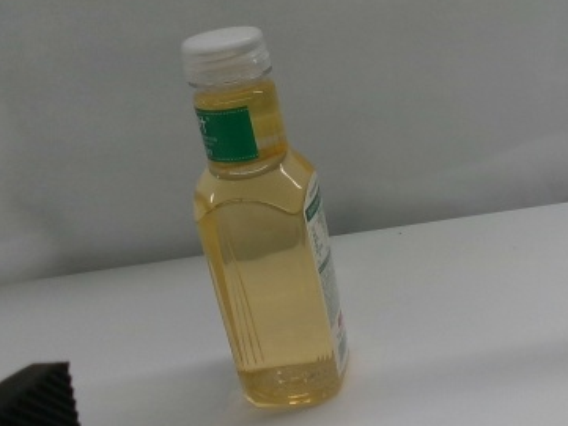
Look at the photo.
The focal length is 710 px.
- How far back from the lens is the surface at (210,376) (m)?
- The surface at (210,376) lies at roughly 0.440 m from the camera.
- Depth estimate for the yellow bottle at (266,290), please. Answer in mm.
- Measured from the camera, the yellow bottle at (266,290) is 357 mm away.
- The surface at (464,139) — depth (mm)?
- The z-distance from the camera to the surface at (464,139) is 573 mm.
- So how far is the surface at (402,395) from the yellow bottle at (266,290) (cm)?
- The estimated distance from the yellow bottle at (266,290) to the surface at (402,395) is 10.2 cm.
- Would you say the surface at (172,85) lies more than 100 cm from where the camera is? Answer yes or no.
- no
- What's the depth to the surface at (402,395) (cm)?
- The range from the camera to the surface at (402,395) is 38.9 cm.
